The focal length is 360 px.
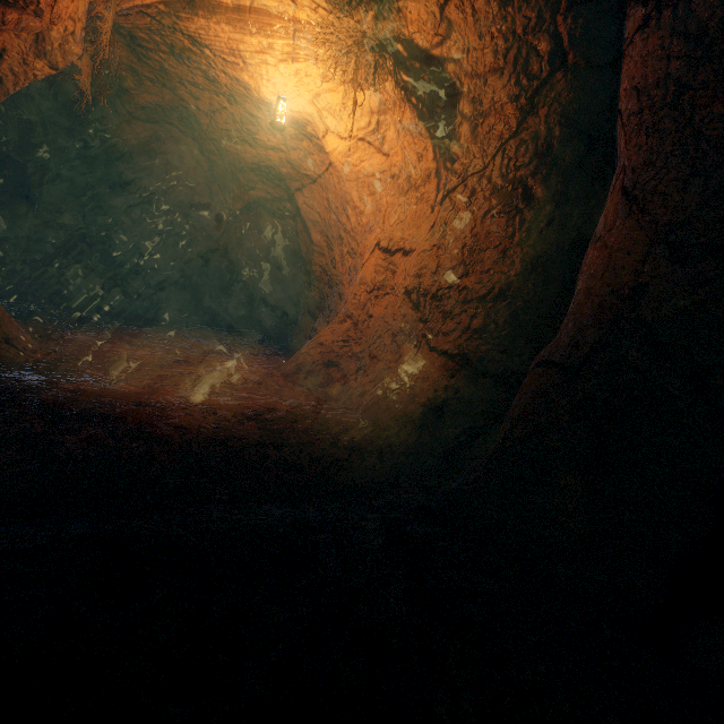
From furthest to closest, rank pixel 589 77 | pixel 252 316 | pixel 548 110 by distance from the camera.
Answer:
pixel 252 316, pixel 548 110, pixel 589 77

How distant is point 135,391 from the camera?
3.70m

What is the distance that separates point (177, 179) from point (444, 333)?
844 cm

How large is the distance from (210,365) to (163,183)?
5991 millimetres

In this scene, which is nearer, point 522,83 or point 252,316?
point 522,83

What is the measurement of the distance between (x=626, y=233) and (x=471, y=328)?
4.72 feet

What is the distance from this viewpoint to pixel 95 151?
822cm

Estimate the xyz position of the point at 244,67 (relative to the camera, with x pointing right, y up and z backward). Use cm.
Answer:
(-182, 459, -564)

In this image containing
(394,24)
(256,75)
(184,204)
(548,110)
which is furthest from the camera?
(184,204)

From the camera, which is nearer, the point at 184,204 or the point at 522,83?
the point at 522,83

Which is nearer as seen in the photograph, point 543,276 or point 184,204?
point 543,276

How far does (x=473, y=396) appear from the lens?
11.2 feet

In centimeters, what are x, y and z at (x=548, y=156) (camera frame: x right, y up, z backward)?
(172, 190, -335)

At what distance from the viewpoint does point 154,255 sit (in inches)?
372

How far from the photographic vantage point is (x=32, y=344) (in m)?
4.17

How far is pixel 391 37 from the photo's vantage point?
4.50 metres

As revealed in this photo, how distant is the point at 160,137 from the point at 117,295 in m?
3.76

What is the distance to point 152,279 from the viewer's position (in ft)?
30.8

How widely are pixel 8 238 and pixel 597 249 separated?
11125mm

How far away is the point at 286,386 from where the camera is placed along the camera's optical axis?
5.64 m

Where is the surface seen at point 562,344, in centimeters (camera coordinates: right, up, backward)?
(159, 14, -287)

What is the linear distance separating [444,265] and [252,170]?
245 inches

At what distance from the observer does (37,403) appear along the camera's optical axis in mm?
2756
